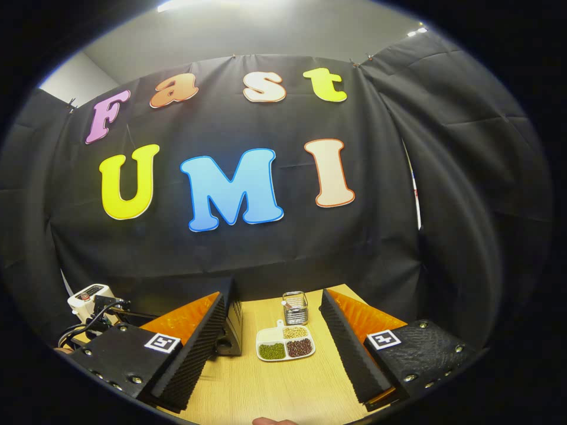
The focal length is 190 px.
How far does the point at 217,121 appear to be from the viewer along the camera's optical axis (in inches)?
26.92

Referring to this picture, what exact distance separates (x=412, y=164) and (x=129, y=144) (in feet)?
4.447

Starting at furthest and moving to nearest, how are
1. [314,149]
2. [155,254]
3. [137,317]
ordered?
[314,149] → [155,254] → [137,317]

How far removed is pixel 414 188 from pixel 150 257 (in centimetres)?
125.2

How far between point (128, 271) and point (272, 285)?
0.622m

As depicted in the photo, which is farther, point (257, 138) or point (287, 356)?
point (257, 138)

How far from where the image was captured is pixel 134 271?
0.567m

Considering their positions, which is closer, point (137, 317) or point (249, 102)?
point (137, 317)

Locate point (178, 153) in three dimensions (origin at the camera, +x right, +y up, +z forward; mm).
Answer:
(-412, 273, 637)

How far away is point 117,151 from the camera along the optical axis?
1.859 ft

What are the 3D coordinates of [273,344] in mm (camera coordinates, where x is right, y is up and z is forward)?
(-18, -410, 400)

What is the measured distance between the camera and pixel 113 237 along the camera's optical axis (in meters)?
0.538

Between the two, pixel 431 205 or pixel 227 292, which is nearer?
pixel 227 292

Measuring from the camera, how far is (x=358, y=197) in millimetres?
786

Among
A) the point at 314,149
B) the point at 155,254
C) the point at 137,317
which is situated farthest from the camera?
the point at 314,149

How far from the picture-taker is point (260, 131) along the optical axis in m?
0.724

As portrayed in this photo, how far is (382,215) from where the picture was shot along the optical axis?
78.9 centimetres

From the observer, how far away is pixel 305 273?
2.390 ft

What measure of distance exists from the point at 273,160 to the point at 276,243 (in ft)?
1.199

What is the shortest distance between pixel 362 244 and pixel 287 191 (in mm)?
430

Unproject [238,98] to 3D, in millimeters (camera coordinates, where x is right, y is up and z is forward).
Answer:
(-194, 601, 713)

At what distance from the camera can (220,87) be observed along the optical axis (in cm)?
69.2

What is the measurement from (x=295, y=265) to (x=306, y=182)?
377 mm
